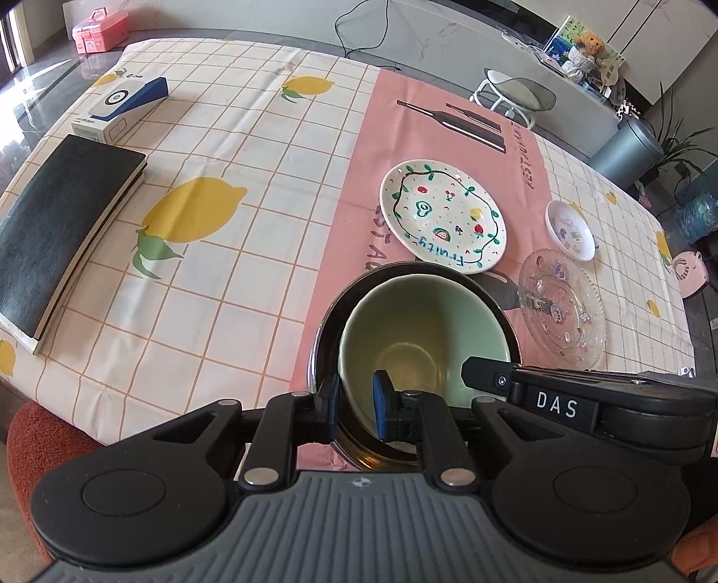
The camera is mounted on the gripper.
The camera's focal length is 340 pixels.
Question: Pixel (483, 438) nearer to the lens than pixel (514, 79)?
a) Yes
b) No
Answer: a

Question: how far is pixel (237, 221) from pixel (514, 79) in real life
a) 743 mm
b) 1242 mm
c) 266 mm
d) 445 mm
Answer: b

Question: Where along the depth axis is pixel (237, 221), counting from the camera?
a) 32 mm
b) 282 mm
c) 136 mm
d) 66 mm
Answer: b

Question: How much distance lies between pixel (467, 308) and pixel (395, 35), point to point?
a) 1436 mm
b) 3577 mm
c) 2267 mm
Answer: a

